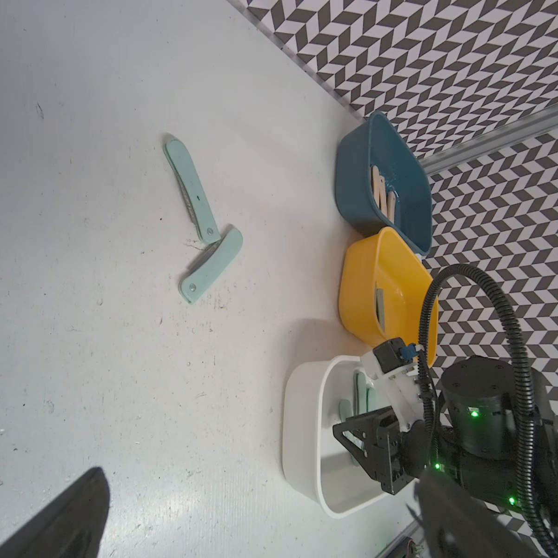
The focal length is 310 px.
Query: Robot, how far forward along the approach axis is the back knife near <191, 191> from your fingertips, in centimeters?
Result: 26.6 cm.
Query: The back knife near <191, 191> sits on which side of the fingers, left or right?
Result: Left.
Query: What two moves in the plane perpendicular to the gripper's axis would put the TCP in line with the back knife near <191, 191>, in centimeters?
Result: Left: 5.8 cm; up: 3.7 cm.
